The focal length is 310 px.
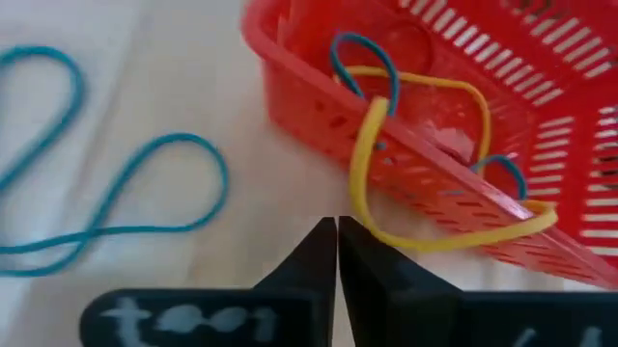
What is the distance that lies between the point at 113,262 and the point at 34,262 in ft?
0.07

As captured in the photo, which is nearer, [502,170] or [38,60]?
[38,60]

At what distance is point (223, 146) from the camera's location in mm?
120

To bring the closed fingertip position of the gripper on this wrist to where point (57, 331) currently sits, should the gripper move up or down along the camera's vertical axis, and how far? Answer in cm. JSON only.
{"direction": "down", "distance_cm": 2.7}

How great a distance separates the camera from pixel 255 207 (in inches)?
4.67

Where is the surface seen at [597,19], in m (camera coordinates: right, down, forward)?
(0.121, -0.066, 0.131)

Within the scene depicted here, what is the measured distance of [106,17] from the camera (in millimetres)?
118

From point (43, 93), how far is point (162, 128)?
39mm

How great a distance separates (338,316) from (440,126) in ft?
0.33

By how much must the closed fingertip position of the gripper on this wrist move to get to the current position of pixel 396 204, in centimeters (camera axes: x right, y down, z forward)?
(2.7, -0.7, 2.8)

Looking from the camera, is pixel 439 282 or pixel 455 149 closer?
pixel 439 282

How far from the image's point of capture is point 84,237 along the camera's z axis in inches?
3.91

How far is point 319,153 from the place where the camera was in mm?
132

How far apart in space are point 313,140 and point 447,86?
0.261 feet

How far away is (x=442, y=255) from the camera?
5.50 inches

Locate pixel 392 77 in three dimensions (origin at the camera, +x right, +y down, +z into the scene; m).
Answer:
(0.038, -0.047, 0.147)

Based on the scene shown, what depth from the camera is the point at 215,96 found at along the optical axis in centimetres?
12.4

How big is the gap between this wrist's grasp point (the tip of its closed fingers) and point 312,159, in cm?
3.5

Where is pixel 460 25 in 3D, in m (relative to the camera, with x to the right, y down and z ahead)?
(0.074, -0.076, 0.155)

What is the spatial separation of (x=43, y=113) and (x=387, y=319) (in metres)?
0.12

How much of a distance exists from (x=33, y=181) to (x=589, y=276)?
18.3 centimetres

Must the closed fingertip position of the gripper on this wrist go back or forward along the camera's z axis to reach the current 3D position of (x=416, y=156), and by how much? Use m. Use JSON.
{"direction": "back", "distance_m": 0.025}

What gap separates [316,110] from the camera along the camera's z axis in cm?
9.3

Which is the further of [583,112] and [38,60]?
[583,112]

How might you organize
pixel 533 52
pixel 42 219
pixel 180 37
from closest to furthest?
pixel 42 219
pixel 180 37
pixel 533 52

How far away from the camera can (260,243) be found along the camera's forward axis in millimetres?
116

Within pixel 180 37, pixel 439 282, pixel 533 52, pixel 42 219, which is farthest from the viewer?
pixel 533 52
